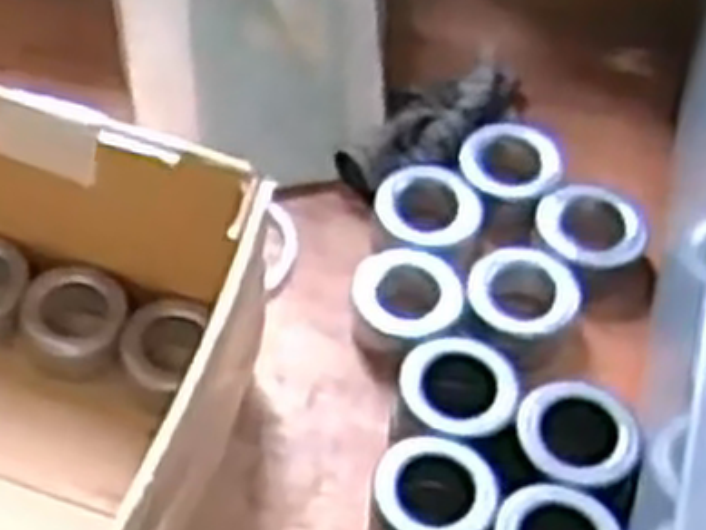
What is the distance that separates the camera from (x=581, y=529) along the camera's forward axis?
0.808 metres

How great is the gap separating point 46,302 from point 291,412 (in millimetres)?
172

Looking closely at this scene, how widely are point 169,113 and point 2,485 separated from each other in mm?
287

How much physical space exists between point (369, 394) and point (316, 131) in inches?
7.81

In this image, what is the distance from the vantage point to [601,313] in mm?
979

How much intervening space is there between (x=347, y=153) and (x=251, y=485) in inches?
9.94

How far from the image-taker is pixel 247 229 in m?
0.768

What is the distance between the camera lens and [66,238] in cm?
92.1

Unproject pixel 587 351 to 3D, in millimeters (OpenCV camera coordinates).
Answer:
(146, 55, 942)

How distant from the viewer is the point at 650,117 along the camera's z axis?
1.084m

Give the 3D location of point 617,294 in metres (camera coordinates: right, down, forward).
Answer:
(0.170, 0.019, 0.975)

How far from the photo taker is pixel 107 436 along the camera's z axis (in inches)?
34.44

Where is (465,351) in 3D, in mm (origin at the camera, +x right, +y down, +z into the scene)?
(65, 51, 870)

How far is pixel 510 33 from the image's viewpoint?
43.33 inches

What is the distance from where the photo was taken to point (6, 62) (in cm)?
104.2

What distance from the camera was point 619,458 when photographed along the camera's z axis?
829 mm
